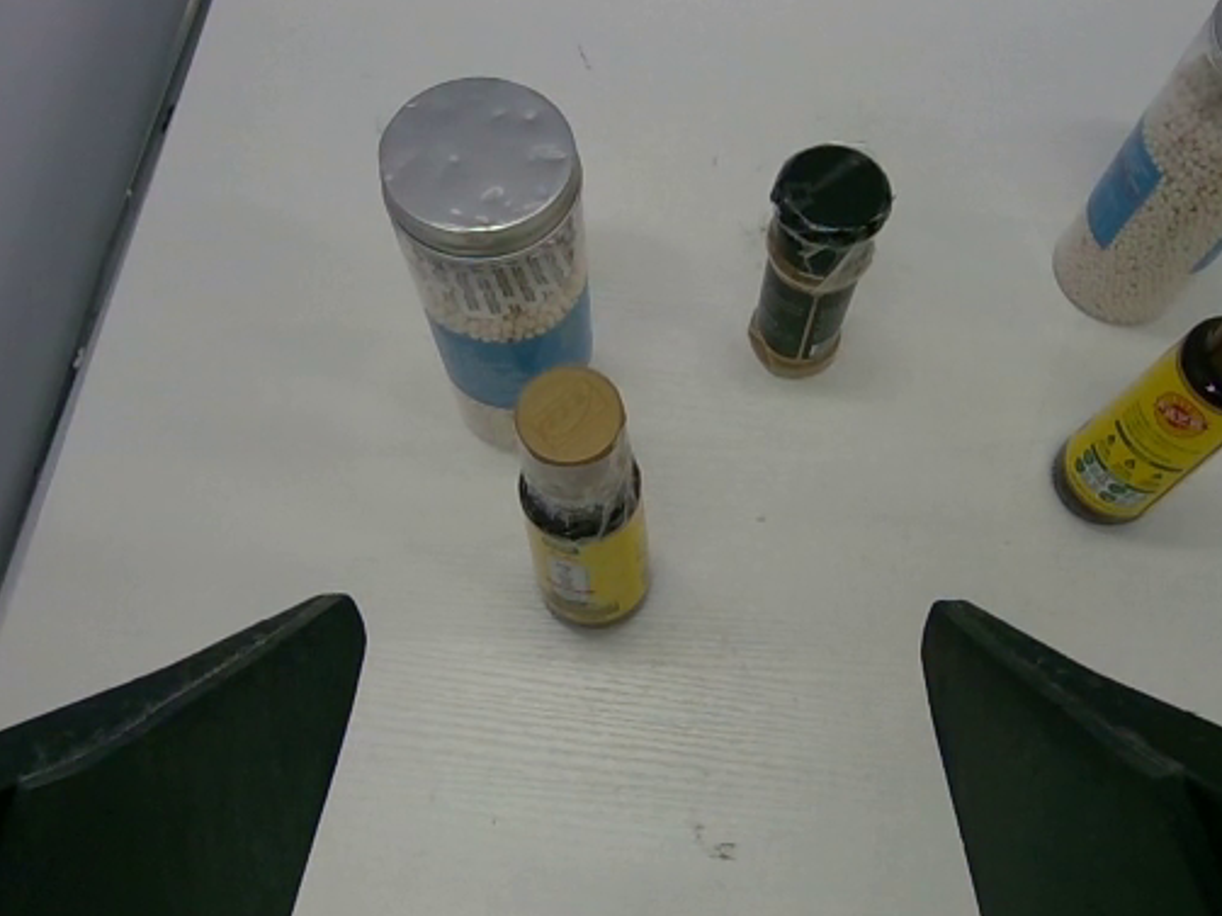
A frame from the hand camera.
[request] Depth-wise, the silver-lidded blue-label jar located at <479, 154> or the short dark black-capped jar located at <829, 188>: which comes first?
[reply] The silver-lidded blue-label jar is nearer.
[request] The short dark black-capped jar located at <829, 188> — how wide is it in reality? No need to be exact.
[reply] Maybe 3 cm.
